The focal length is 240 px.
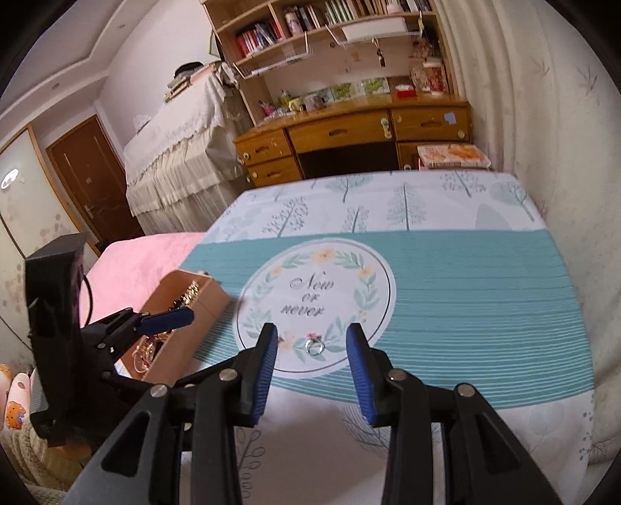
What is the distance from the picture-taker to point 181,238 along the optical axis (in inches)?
34.35

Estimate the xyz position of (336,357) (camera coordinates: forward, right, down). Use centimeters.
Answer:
(21.6, 2.4, 8.6)

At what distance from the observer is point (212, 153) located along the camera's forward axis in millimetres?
1167

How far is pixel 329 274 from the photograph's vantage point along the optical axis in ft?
0.977

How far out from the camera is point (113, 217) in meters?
2.314

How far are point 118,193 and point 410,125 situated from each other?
135.09 inches

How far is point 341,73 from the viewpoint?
109.3 cm

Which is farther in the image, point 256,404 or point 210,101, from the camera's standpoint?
point 210,101

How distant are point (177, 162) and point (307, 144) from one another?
35.79 inches

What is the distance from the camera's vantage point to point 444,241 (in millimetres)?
272

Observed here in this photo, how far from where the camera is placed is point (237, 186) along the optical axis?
1349 mm

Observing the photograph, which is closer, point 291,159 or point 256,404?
point 256,404

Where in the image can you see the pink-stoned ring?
[313, 345]

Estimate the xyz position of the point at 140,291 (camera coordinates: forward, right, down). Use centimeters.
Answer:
(70.4, -62.9, 8.9)

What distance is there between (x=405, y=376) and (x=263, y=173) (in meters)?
1.336

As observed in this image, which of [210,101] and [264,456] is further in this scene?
[210,101]

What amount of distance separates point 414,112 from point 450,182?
63.6 centimetres

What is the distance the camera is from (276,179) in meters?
1.251
